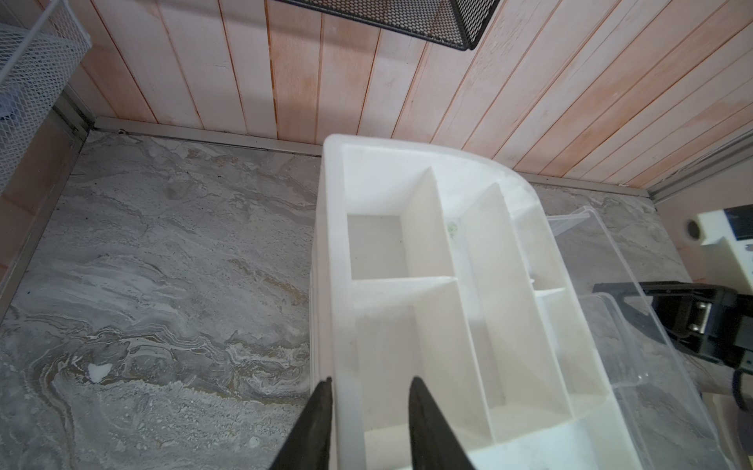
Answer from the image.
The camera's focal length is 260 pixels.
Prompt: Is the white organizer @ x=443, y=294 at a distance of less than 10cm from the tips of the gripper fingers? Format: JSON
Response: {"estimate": true}

